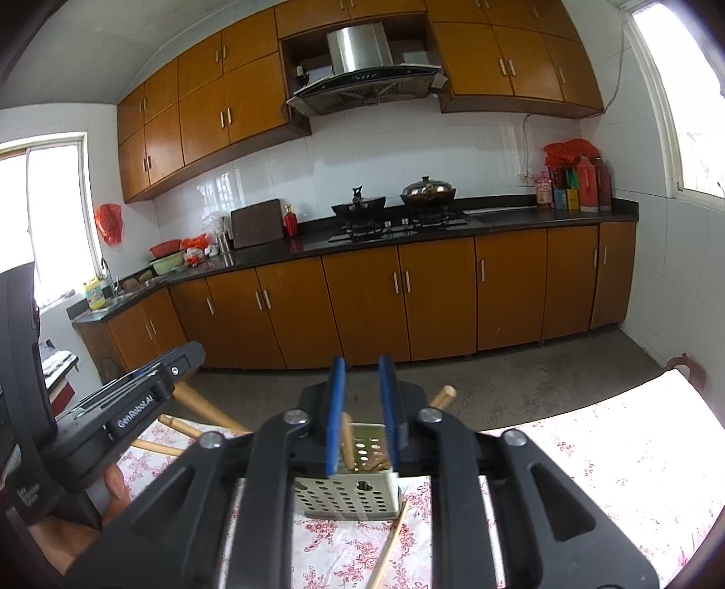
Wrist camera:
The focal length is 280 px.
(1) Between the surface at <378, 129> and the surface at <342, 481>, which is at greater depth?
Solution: the surface at <378, 129>
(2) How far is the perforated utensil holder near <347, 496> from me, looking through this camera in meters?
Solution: 0.24 metres
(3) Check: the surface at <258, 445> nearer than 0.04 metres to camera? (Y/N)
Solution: N
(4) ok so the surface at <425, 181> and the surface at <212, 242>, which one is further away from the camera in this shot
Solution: the surface at <212, 242>
